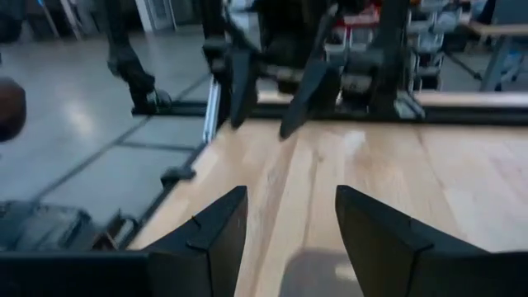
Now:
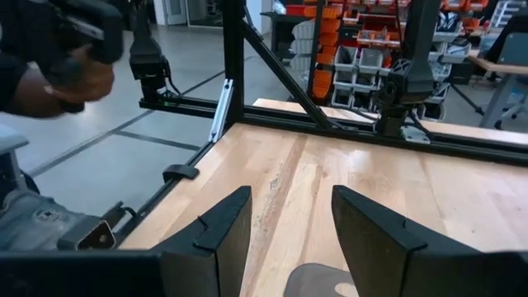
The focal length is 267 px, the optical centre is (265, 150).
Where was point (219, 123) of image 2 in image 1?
[211, 121]
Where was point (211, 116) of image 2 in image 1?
[204, 116]
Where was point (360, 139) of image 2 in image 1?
[354, 119]
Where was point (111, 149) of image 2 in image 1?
[114, 161]
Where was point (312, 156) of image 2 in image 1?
[307, 142]
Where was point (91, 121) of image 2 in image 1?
[91, 136]
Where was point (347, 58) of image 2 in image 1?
[337, 41]
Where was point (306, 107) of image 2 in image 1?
[297, 95]
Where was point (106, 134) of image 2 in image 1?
[106, 146]
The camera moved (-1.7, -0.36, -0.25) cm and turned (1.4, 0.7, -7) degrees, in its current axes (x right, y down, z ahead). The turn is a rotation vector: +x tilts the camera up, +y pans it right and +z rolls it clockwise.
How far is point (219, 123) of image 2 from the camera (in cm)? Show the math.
Same point in image 1: (211, 121)
Lens distortion: small
Without the rotation = (211, 121) rotated by (-1.4, -0.7, 7) degrees = (211, 121)
Shift in x = 211 - 219 = -8 px, too small to triangulate
Estimated depth: about 59.3 cm
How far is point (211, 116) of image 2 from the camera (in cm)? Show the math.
Same point in image 1: (204, 116)
Lens distortion: small
Without the rotation = (204, 116) rotated by (-1.4, -0.7, 7) degrees = (205, 115)
Shift in x = 205 - 211 = -6 px, too small to triangulate
Estimated depth: about 68.7 cm
